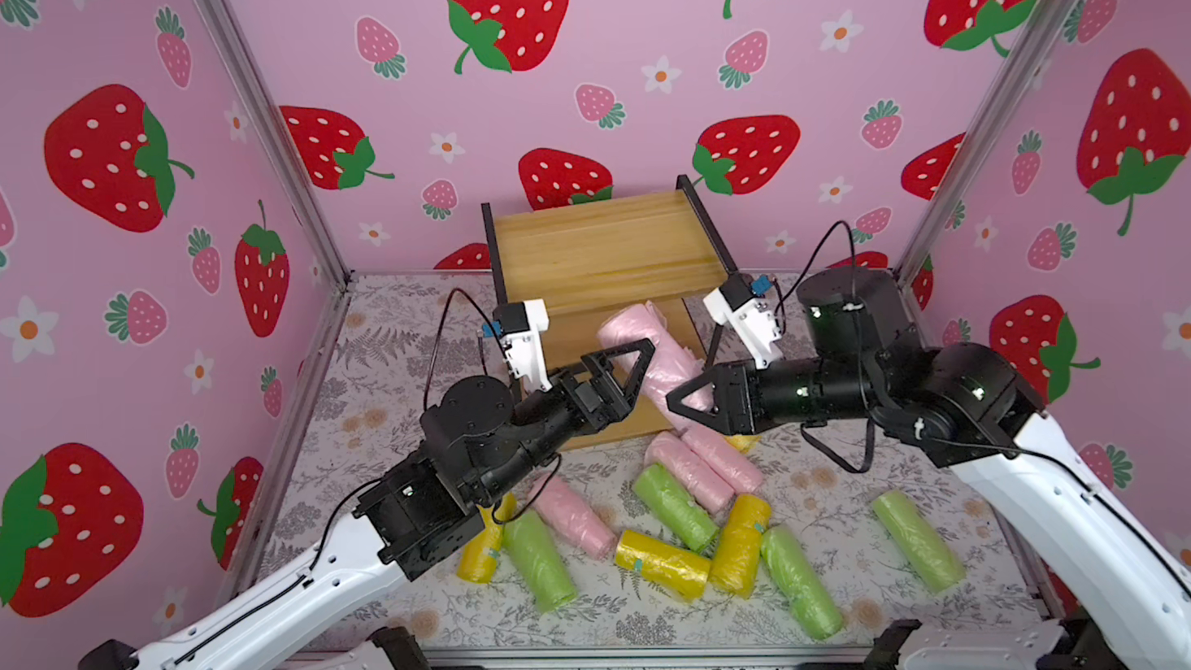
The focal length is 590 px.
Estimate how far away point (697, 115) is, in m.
1.013
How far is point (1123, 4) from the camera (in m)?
0.769
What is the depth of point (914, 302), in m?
1.243
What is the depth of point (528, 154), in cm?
106.4
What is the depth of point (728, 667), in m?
0.783
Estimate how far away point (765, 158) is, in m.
1.067
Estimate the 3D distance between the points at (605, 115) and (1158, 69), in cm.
72.3
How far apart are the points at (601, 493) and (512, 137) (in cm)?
62.1
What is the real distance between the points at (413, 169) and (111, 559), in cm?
72.3
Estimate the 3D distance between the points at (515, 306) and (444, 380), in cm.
54.8
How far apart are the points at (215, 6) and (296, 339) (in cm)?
58.8
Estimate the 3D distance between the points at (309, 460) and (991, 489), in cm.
93.4
